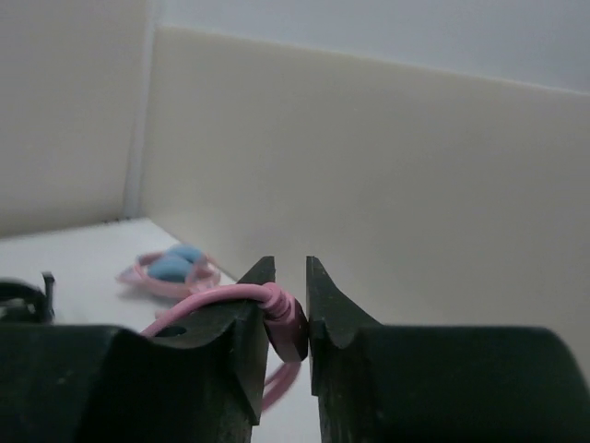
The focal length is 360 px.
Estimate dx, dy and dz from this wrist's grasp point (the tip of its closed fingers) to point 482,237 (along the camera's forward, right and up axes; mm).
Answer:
(364, 262, -8)

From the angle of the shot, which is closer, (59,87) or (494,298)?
(494,298)

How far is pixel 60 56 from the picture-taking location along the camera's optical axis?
2.283ft

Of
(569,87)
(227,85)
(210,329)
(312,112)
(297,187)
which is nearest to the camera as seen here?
(210,329)

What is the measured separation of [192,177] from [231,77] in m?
0.247

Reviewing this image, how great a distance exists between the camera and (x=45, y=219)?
796mm

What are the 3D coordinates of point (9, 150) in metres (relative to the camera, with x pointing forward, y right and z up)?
(0.689, -0.566, 0.131)

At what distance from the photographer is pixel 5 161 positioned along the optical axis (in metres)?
0.691

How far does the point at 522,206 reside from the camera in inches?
18.82

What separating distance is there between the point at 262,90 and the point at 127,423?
0.704 m

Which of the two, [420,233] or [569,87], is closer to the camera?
[569,87]

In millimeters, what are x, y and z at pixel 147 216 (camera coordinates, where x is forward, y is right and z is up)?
(953, -410, 6)

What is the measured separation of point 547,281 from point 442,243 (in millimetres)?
141

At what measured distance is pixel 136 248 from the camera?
80.2 centimetres

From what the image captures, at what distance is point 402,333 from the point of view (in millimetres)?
33

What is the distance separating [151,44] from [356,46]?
52.0cm

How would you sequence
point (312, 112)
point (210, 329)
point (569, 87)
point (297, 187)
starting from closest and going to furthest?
point (210, 329)
point (569, 87)
point (312, 112)
point (297, 187)

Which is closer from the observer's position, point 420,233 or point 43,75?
point 420,233

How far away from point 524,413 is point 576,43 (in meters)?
0.561

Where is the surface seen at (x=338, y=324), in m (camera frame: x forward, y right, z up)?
(0.079, 0.008, -0.023)

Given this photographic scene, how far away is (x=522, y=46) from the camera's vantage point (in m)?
0.465

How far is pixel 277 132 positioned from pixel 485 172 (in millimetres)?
366

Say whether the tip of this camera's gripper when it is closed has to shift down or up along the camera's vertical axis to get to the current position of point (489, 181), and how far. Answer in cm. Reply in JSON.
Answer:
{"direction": "up", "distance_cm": 7.1}

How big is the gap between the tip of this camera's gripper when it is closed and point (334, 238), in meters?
0.504

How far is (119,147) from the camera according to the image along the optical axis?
0.872m

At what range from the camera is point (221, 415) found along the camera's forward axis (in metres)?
0.067

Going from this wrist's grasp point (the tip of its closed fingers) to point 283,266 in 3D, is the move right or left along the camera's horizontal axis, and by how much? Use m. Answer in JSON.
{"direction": "left", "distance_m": 0.033}
